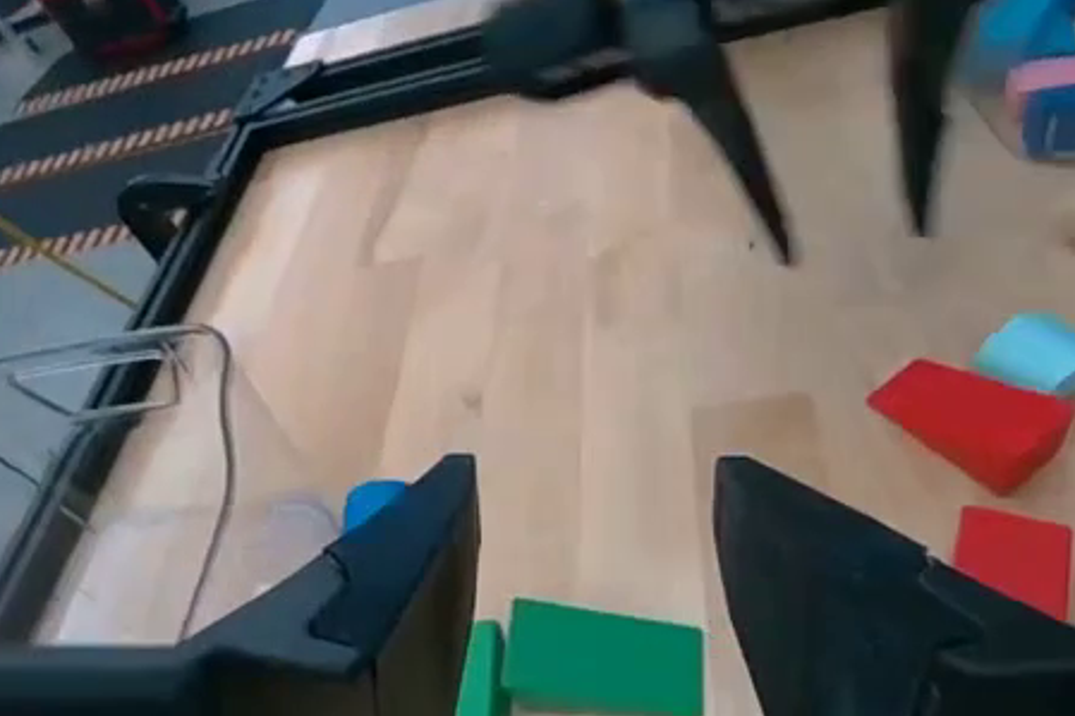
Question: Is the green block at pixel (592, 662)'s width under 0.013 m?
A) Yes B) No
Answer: B

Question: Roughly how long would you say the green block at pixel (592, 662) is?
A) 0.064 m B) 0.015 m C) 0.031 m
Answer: A

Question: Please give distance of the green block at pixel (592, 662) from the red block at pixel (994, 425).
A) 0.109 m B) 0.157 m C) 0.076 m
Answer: B

